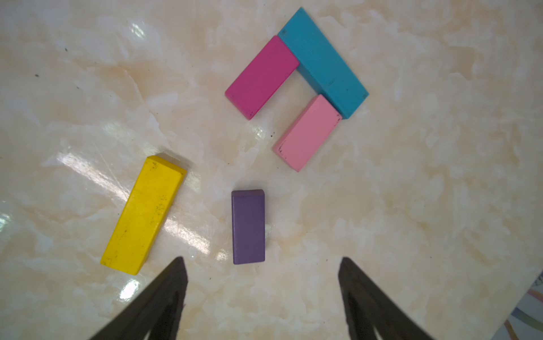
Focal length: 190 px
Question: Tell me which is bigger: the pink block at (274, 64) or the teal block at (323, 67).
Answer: the teal block

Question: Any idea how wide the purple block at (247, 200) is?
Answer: 2.8cm

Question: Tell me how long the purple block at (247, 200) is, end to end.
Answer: 6.1cm

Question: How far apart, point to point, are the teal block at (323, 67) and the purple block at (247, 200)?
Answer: 12.4cm

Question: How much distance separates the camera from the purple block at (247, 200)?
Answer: 16.6cm

